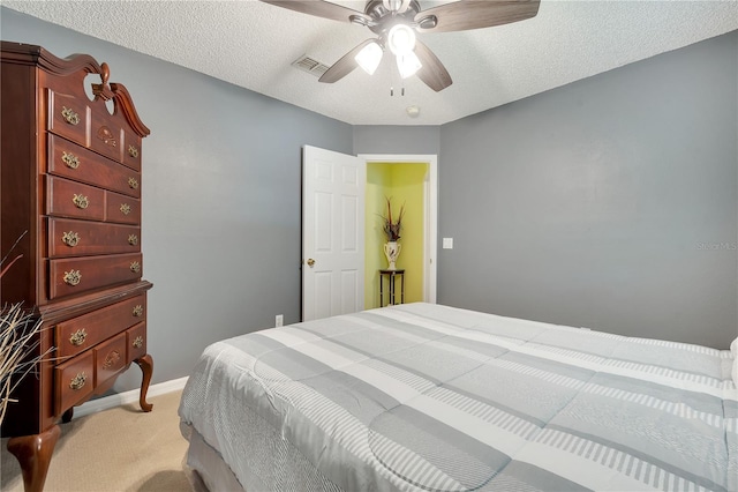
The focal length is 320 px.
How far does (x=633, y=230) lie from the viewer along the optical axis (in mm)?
2346

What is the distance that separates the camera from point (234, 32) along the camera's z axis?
1996 mm

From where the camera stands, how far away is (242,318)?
2777 mm

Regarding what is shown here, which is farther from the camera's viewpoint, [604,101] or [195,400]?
[604,101]

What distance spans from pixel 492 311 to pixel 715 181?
1819 mm

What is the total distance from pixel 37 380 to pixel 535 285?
3.20 meters

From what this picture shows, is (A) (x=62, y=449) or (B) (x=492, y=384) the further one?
(A) (x=62, y=449)

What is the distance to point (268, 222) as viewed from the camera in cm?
295

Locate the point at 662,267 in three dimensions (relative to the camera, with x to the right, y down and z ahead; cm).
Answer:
(207, 15, 222)

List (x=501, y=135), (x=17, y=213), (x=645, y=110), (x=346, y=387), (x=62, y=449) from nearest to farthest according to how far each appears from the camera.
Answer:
(x=346, y=387)
(x=17, y=213)
(x=62, y=449)
(x=645, y=110)
(x=501, y=135)

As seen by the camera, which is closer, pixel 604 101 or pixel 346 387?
pixel 346 387

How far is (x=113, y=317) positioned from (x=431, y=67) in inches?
85.0

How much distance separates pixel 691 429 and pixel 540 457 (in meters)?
0.41

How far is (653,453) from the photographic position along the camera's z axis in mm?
646

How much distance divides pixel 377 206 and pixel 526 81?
2.52m

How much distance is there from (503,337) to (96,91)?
7.47 ft

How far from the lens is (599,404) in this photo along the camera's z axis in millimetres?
849

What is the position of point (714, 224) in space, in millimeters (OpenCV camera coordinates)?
(2234, -138, 2043)

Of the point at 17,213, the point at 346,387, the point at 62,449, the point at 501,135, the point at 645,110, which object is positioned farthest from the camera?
the point at 501,135

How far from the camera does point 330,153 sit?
3277mm

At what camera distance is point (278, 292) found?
3.02 metres

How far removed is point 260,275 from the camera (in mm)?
2889

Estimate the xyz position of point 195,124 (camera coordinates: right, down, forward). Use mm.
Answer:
(-1365, -957, 2484)
